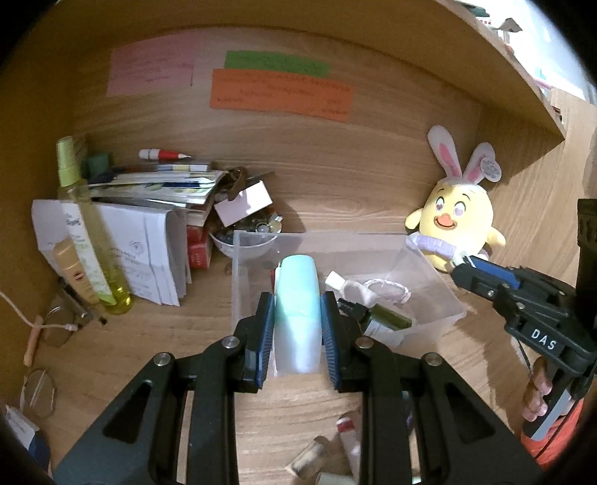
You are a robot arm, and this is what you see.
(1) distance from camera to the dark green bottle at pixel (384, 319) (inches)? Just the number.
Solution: 9.3
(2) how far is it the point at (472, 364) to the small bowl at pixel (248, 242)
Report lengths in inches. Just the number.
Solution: 14.3
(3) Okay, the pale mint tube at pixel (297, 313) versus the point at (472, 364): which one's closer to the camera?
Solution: pale mint tube at pixel (297, 313)
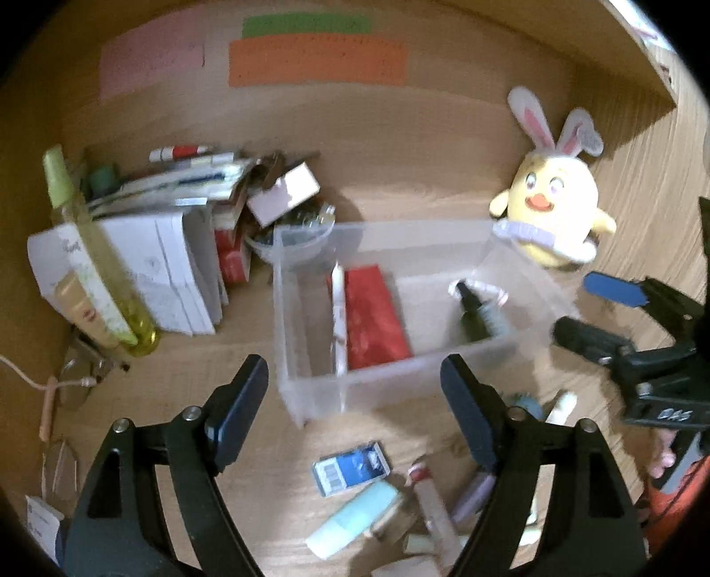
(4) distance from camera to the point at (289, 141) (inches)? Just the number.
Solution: 11.4
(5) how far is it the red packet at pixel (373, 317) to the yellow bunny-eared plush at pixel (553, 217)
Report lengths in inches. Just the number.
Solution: 11.2
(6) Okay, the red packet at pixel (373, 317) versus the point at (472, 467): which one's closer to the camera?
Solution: point at (472, 467)
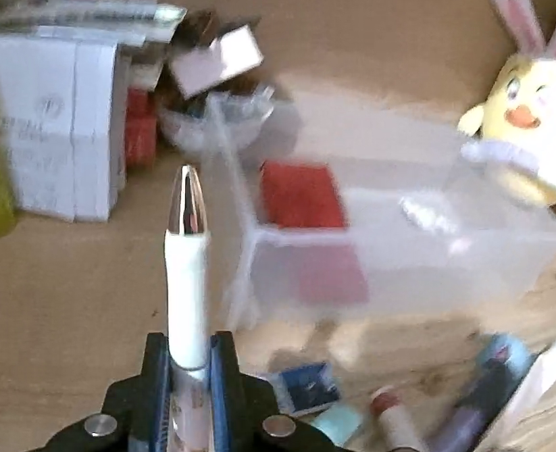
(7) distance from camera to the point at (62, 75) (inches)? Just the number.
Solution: 8.4
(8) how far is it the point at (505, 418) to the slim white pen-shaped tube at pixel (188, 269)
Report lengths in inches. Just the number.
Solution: 8.1
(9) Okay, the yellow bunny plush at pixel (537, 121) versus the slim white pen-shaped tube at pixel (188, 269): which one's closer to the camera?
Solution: slim white pen-shaped tube
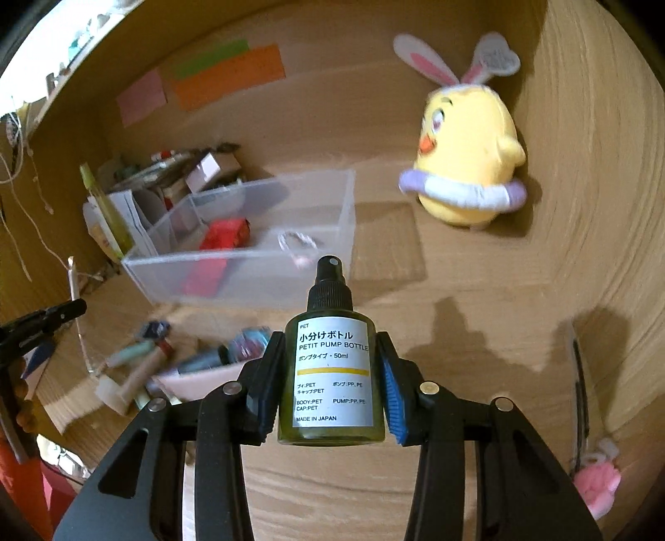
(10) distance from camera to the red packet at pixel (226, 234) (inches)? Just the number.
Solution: 12.7
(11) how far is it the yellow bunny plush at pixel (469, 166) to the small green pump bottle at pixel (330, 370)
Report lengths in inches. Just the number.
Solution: 9.5
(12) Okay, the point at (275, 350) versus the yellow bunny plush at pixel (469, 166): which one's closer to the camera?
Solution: point at (275, 350)
